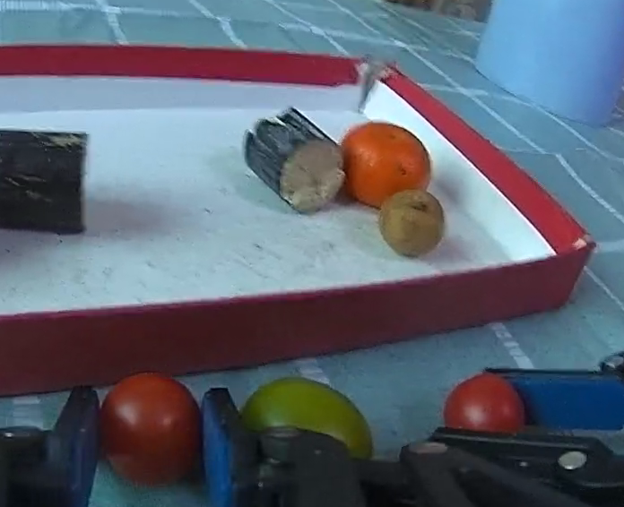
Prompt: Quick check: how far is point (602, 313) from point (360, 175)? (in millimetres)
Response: 133

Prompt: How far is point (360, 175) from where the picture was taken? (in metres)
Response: 0.301

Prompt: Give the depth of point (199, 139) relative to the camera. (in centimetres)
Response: 32.2

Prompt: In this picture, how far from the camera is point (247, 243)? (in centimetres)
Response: 26.1

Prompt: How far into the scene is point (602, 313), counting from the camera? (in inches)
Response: 11.7

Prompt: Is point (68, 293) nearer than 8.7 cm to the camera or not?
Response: No

